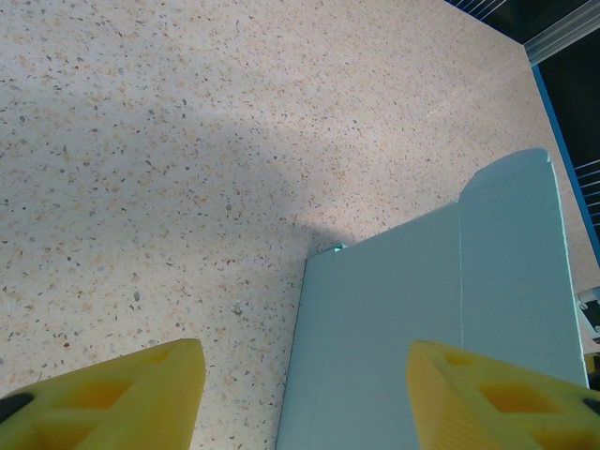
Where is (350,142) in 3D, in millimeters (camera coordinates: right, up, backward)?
(48, 79, -351)

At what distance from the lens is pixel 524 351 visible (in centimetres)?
11.6

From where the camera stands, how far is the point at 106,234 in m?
0.213

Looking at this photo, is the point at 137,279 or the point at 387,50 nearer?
the point at 137,279

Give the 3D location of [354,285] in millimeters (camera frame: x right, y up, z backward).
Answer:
(32, -35, -211)

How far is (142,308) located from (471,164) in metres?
0.418

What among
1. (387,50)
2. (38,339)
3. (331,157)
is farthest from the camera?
(387,50)

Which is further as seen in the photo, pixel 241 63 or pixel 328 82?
pixel 328 82

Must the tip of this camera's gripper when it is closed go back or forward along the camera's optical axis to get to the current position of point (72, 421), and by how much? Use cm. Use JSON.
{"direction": "back", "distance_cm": 3.6}

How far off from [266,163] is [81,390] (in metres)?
0.237

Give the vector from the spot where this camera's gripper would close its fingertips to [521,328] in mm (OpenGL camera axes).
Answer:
(72, 0, -26)

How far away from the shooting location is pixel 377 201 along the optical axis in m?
0.349

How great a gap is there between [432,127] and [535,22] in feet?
1.466

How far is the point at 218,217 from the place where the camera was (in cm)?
25.5

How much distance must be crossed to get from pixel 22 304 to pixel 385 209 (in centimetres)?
28.5

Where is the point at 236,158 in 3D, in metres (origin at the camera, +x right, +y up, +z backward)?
(-0.048, 0.050, -0.276)

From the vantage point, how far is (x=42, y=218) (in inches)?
7.80

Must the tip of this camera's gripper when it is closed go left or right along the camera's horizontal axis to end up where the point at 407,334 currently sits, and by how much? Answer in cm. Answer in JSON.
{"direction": "right", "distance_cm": 4.6}

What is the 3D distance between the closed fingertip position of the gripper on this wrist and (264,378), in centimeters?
16.5

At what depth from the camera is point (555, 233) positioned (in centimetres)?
12.4

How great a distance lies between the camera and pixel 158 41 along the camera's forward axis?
0.268 metres

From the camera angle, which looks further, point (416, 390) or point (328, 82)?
point (328, 82)

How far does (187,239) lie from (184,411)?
0.168 m

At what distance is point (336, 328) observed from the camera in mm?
214

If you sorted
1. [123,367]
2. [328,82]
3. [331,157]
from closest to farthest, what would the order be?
[123,367] < [331,157] < [328,82]

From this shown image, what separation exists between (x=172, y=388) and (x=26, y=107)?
0.703 feet

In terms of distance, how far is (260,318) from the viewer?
0.251 metres
